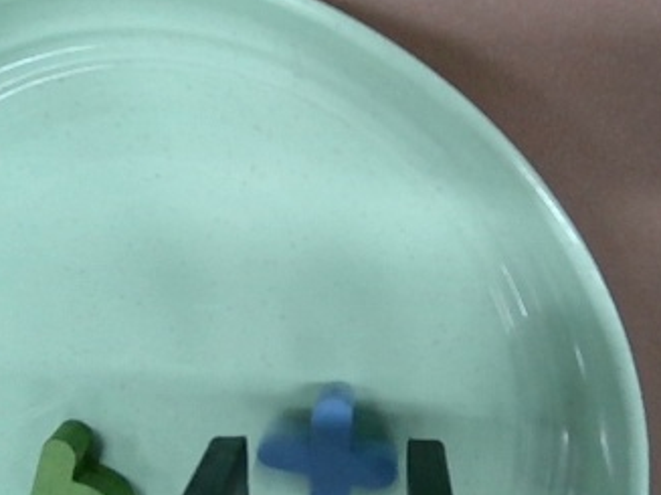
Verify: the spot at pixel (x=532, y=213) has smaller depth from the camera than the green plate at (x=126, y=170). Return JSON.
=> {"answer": true}
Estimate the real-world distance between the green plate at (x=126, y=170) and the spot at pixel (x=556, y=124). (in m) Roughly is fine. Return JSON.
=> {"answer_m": 0.09}
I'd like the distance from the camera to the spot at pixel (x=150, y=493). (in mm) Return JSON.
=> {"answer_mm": 189}
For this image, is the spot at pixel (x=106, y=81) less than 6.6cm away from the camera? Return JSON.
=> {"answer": false}
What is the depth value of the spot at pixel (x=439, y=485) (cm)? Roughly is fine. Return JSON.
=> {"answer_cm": 14}
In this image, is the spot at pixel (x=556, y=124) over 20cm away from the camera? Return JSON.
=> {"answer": false}
